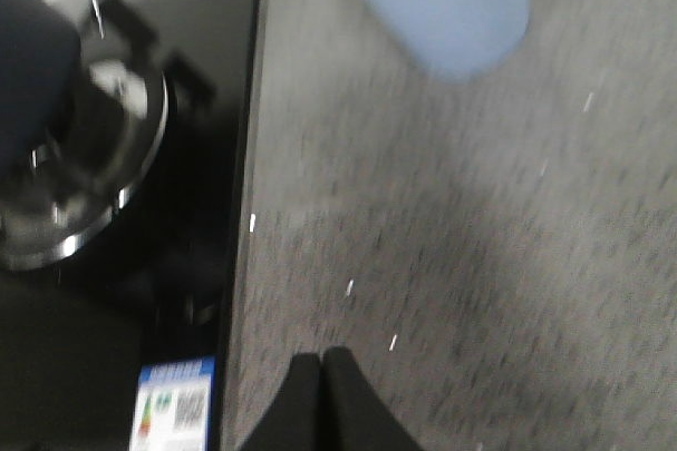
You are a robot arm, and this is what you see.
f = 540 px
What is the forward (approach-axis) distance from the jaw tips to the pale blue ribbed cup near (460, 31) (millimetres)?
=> 149 millimetres
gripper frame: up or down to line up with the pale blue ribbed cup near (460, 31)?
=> up
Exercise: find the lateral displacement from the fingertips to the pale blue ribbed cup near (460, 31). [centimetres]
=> right: 5.9 centimetres
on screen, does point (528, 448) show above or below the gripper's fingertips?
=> below
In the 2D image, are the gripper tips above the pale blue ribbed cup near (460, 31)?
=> no
